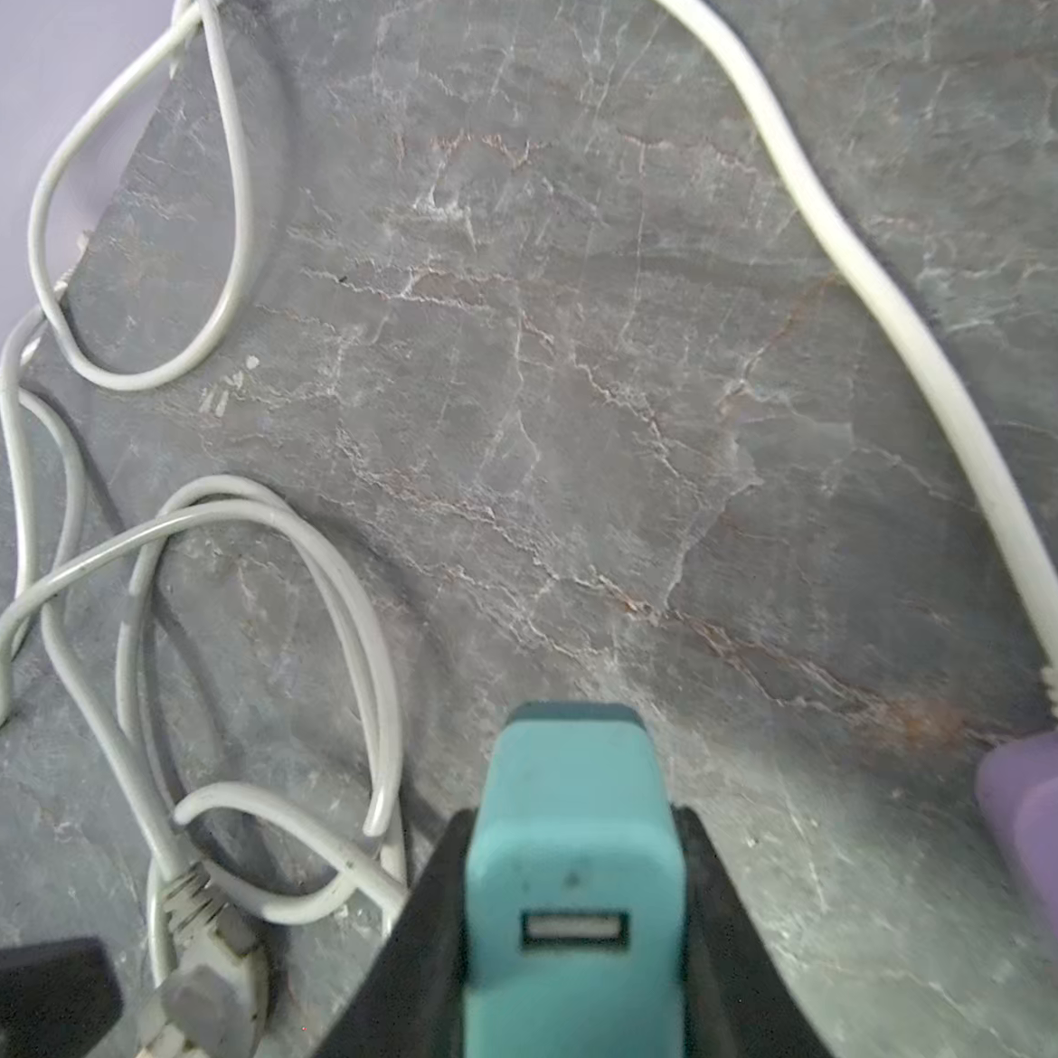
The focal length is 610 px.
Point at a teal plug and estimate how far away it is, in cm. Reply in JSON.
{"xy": [574, 866], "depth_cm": 7.1}
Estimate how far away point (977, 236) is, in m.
0.15
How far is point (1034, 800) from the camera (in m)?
0.10
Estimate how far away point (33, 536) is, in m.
0.28
